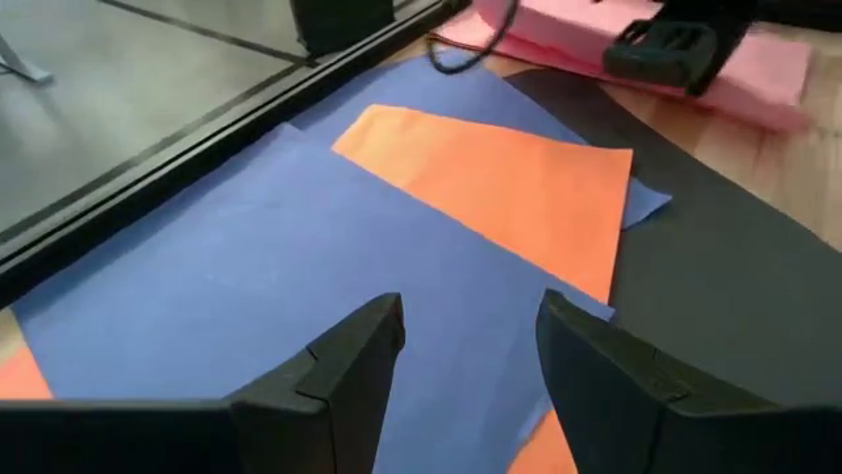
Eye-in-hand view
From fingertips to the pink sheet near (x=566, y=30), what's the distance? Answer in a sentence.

I'd put it at 381 millimeters.

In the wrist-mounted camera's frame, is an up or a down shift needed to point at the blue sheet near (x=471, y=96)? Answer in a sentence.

Nudge it up.

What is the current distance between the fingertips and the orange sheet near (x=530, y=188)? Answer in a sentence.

The gap is 229 millimeters.

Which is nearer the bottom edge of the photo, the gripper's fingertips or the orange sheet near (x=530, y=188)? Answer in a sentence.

The gripper's fingertips are closer to the bottom edge than the orange sheet near (x=530, y=188).

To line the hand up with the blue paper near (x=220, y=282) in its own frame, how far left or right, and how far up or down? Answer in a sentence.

Move the gripper 143 millimeters left and 64 millimeters down.

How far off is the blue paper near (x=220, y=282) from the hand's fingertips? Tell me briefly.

approx 218 millimeters

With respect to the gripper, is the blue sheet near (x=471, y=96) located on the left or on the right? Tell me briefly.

Confirmed: right.

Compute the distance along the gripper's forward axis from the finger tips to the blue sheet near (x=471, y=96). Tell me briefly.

341 millimeters.

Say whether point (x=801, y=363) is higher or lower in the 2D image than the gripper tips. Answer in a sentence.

Point (x=801, y=363) is lower in the 2D image.

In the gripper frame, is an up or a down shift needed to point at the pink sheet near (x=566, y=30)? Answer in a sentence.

For pointing at the pink sheet near (x=566, y=30), the required vertical shift in the gripper's frame is up.

